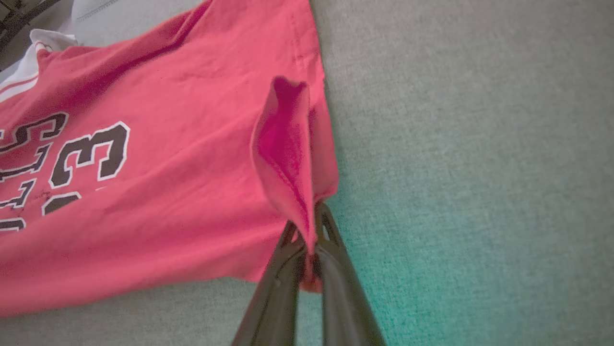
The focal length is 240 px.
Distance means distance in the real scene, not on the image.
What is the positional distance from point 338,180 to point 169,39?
17.8 cm

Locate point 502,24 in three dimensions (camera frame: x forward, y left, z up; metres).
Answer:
(0.127, -0.110, 0.094)

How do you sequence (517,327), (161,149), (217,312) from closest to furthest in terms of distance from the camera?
(517,327) < (217,312) < (161,149)

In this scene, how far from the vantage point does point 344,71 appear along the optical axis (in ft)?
0.46

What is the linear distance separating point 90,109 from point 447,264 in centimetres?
26.5

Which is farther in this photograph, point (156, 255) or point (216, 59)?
point (216, 59)

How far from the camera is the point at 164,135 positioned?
0.15 metres

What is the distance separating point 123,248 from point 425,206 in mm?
163

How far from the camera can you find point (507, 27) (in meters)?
0.12

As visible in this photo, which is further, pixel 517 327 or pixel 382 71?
pixel 382 71

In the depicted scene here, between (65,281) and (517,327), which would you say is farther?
(65,281)

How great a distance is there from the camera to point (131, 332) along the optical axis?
13.2cm

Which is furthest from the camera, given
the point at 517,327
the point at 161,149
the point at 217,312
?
the point at 161,149

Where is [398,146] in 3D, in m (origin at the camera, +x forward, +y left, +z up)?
(0.121, -0.047, 0.023)

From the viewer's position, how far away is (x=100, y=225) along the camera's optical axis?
131mm

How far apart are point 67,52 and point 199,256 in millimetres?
213

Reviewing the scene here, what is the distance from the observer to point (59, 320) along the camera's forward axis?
14.5 cm

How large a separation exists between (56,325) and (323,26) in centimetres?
26.3

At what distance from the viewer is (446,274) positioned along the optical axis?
10.2 cm

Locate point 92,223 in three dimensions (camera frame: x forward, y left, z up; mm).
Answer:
(131, 123, -18)

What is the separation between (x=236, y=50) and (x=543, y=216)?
0.20 meters

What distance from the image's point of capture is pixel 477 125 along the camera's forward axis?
0.11 m

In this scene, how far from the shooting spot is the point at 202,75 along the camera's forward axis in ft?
0.53
